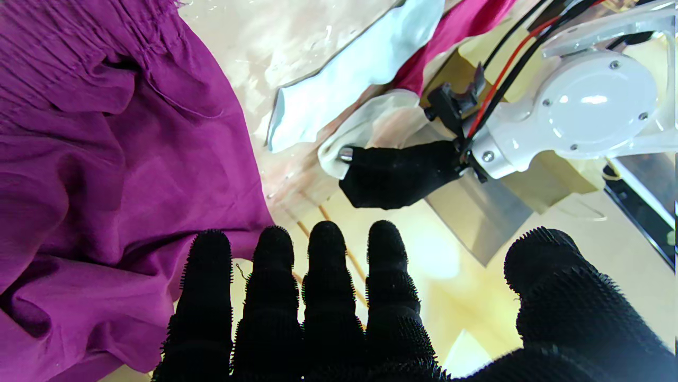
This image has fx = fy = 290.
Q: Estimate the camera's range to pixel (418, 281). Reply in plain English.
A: Measured from the camera, pixel (418, 281) is 69.6 cm away.
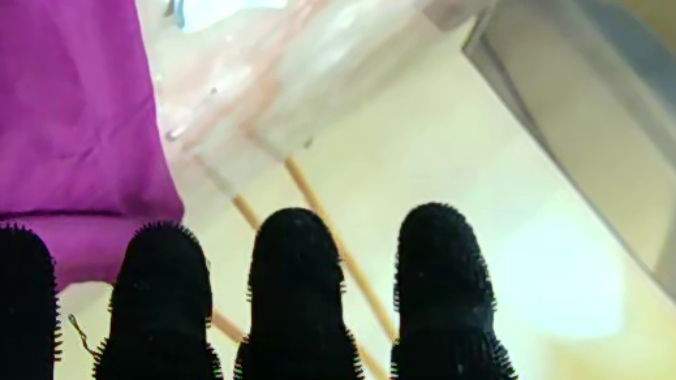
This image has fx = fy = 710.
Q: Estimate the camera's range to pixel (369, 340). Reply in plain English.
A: Measured from the camera, pixel (369, 340) is 66.8 cm away.
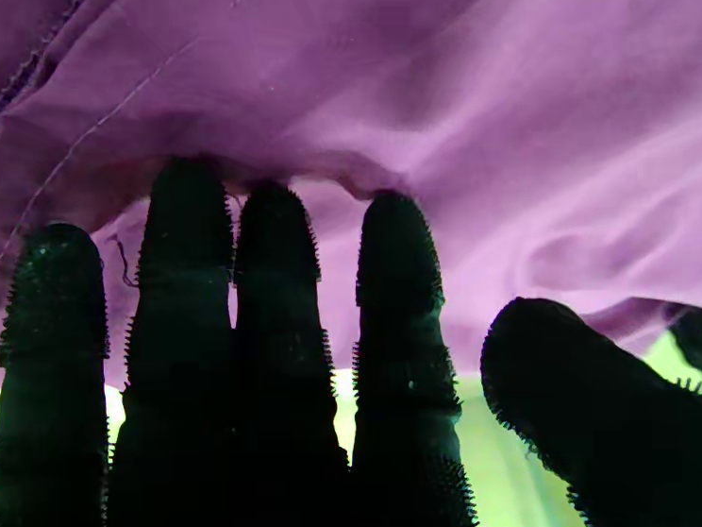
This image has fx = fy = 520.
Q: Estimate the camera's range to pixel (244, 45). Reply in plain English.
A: Measured from the camera, pixel (244, 45) is 8.2 cm away.
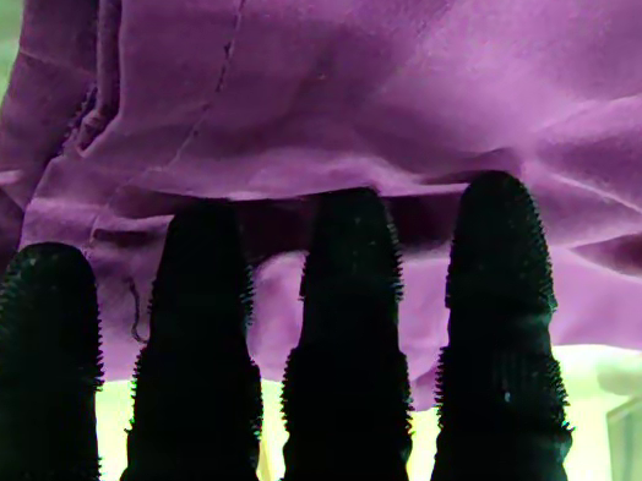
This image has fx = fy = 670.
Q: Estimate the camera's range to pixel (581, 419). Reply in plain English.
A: Measured from the camera, pixel (581, 419) is 70.9 cm away.
